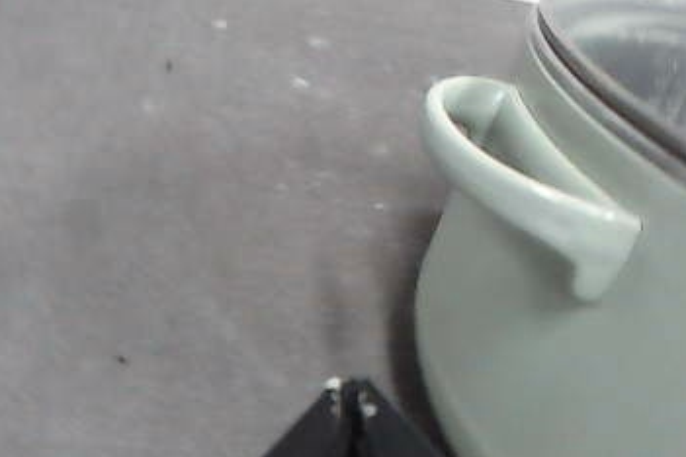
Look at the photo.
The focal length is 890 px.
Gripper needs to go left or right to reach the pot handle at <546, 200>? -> right
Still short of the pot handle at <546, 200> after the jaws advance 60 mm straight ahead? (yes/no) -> yes
